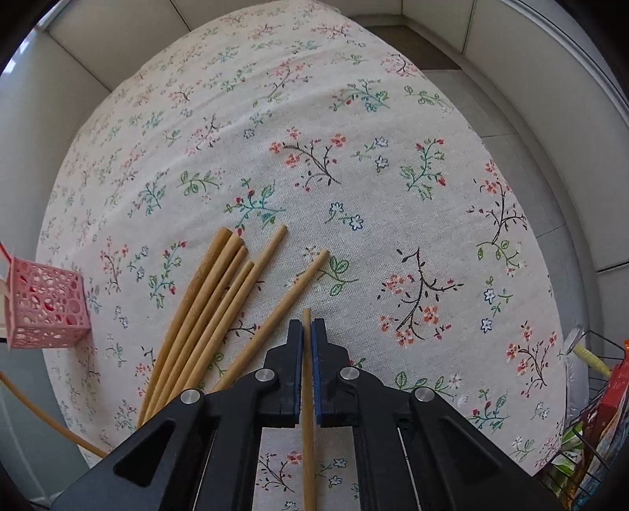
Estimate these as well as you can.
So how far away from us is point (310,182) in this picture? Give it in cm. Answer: It's about 15.1 centimetres away.
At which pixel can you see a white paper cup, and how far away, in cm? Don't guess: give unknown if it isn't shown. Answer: unknown
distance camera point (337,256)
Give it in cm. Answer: Close to 14.1 centimetres.
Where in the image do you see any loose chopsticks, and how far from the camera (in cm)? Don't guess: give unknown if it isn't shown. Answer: (212,311), 14.7 centimetres
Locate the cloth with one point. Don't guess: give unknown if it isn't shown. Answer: (392,177)
